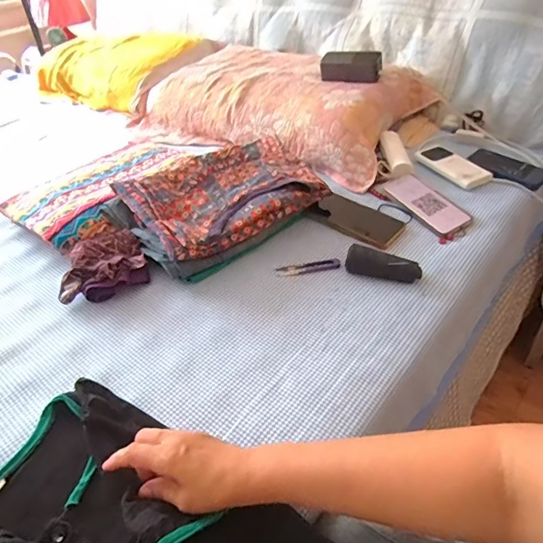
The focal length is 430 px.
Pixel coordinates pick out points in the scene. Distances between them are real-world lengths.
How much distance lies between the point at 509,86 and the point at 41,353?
1002mm

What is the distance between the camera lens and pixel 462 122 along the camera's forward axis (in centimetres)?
96.4

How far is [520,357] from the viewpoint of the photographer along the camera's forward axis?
1101 mm

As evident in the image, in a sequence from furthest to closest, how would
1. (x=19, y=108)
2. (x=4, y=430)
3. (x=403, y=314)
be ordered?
(x=19, y=108)
(x=403, y=314)
(x=4, y=430)

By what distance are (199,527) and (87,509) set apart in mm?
123

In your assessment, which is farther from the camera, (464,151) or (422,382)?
(464,151)

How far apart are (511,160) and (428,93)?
250 millimetres

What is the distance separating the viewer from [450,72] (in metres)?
1.003

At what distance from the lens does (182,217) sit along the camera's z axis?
0.679 m

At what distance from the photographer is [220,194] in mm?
717

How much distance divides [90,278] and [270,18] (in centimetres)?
102.4

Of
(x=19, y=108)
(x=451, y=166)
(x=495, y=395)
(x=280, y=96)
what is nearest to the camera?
(x=451, y=166)

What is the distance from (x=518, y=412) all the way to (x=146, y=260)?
91.0 centimetres

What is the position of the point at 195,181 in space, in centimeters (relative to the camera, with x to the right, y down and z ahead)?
(-13.0, -15.4, 73.3)

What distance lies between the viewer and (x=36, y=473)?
1.469 ft

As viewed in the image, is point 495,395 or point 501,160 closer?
point 501,160

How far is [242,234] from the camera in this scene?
0.681m

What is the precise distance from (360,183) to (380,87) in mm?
242

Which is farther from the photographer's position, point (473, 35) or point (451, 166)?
point (473, 35)

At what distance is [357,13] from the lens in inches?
43.46

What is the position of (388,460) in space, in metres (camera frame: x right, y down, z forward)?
(0.097, 0.156, 0.354)

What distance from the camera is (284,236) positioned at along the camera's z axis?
80.0 centimetres

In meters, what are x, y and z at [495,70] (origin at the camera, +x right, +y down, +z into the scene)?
(0.484, -0.435, 0.929)
